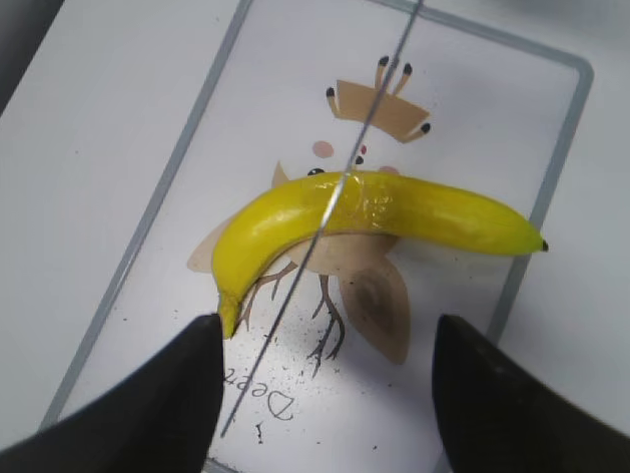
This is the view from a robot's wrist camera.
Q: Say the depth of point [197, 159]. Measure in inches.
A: 12.1
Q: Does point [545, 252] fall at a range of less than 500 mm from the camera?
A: Yes
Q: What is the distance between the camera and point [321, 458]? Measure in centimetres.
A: 28.3
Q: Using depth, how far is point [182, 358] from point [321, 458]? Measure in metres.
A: 0.216
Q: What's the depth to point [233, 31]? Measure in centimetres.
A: 31.5
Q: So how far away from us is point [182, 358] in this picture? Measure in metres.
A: 0.095
